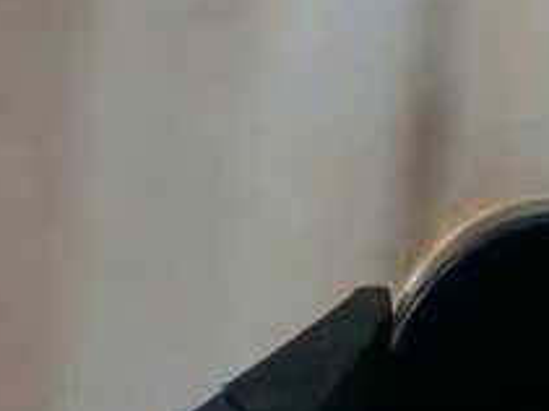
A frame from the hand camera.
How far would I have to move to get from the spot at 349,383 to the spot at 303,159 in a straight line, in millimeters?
131 mm
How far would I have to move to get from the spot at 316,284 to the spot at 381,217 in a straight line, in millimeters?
23 mm
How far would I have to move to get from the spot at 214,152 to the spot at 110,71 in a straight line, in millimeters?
31 mm
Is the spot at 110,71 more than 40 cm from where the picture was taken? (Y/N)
N
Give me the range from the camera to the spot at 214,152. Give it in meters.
0.212 m
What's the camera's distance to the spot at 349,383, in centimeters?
8.1 cm
